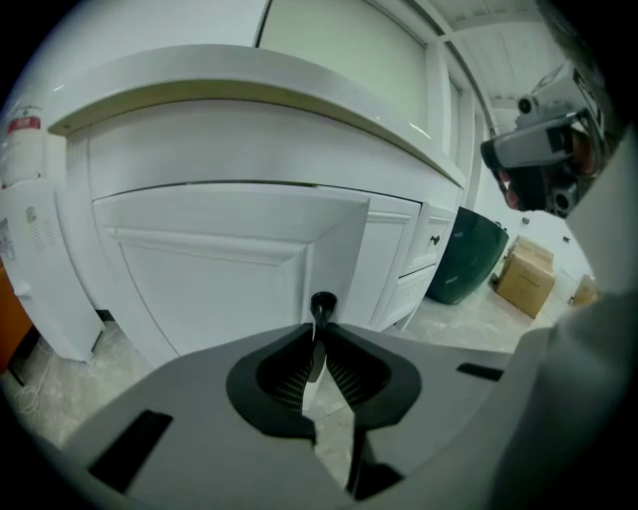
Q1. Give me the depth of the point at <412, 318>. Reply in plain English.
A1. Judging by eye, the point at <412, 318> is 82.3 centimeters from the camera.

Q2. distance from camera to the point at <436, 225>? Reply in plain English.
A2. The z-distance from the camera to the point at <436, 225> is 40.9 centimeters.

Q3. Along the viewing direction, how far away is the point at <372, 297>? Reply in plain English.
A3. Looking through the camera, the point at <372, 297> is about 39.9 centimeters away.

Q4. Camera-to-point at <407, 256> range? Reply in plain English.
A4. The point at <407, 256> appears at a camera distance of 39.2 centimeters.

